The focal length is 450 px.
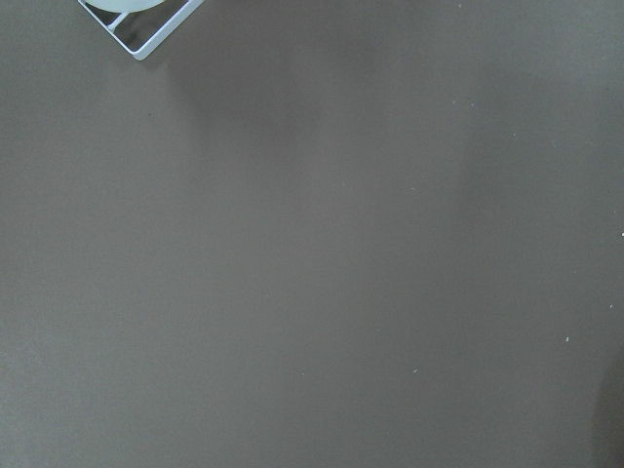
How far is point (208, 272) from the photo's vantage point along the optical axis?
1.130ft

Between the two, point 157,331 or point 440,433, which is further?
point 440,433

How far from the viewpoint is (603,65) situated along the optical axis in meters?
0.359

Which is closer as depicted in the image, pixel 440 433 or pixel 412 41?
pixel 412 41

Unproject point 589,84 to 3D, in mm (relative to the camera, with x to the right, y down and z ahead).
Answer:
(220, -121, 359)

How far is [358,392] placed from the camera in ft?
1.181

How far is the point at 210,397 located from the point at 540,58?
0.369 metres

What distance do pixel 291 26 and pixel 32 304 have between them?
0.282 metres

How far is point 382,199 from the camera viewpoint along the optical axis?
35.2 centimetres

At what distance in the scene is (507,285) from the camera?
1.196ft

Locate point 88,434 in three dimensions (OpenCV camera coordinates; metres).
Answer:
(-0.171, 0.151, 0.345)

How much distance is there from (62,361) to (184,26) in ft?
0.869

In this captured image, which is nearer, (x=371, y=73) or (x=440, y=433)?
(x=371, y=73)

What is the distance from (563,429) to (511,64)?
30.1cm

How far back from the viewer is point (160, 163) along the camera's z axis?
0.337 meters

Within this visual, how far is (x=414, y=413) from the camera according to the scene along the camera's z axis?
1.198 ft

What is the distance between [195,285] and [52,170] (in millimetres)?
133

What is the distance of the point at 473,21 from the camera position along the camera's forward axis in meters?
0.349

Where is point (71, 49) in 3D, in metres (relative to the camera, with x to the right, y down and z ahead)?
(-0.174, -0.135, 0.326)

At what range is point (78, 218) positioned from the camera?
0.334m

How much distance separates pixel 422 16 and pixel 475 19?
42 mm
